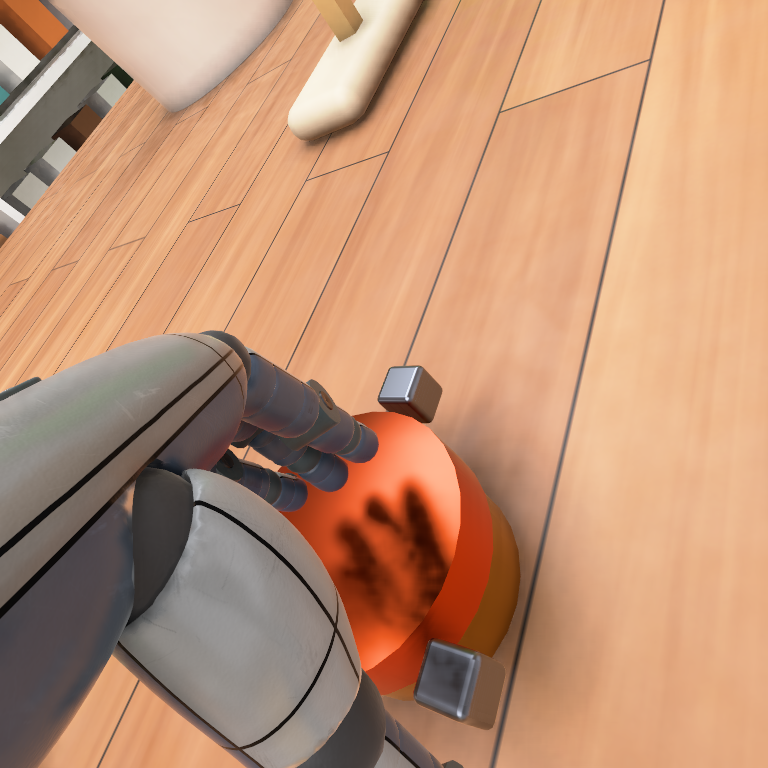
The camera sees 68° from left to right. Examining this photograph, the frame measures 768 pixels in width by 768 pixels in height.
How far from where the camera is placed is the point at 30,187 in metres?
1.986

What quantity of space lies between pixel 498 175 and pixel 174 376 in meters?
0.352

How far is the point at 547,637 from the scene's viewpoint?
8.59 inches

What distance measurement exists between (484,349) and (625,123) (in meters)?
0.172

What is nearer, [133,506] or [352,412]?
[133,506]

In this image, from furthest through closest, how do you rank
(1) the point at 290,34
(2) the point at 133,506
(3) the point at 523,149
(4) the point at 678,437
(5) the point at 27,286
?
(5) the point at 27,286 > (1) the point at 290,34 > (3) the point at 523,149 > (4) the point at 678,437 > (2) the point at 133,506

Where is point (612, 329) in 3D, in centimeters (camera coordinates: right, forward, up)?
(11.0, 27.6, 2.6)

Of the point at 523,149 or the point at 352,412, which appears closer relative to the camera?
the point at 352,412

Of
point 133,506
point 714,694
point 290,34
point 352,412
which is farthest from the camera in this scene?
point 290,34

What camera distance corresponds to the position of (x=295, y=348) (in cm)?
42.6

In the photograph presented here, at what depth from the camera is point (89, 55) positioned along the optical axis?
248.2 centimetres

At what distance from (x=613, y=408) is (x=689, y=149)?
162 millimetres

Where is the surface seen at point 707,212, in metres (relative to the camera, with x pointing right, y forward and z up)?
(0.159, 0.282, 0.084)

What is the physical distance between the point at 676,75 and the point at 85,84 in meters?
2.803

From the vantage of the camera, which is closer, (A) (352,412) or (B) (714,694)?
(B) (714,694)

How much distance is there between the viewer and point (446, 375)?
0.323 meters

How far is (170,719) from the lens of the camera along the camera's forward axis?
0.302 m

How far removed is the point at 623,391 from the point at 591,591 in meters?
0.089

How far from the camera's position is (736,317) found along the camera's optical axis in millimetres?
244

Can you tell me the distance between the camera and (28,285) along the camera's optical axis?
104.9 cm

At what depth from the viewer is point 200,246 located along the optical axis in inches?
25.75

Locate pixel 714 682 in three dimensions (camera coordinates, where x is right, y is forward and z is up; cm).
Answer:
(10.5, 18.3, -9.5)

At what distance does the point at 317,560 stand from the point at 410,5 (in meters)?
0.701
